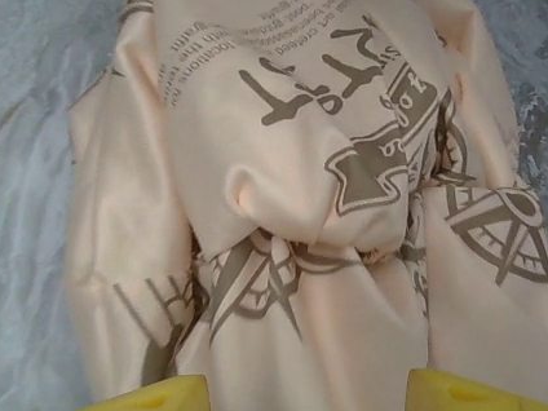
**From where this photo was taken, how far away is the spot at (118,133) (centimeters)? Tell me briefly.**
Around 19.7 cm.

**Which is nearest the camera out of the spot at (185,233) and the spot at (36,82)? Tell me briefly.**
The spot at (185,233) is nearer the lens.

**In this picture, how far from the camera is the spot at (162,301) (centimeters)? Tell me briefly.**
I'd say 17.9 cm.

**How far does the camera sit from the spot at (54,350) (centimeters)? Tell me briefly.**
I'd estimate 20.4 cm.

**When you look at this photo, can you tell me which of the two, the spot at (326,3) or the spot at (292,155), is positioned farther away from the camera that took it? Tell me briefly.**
The spot at (326,3) is the farther one.

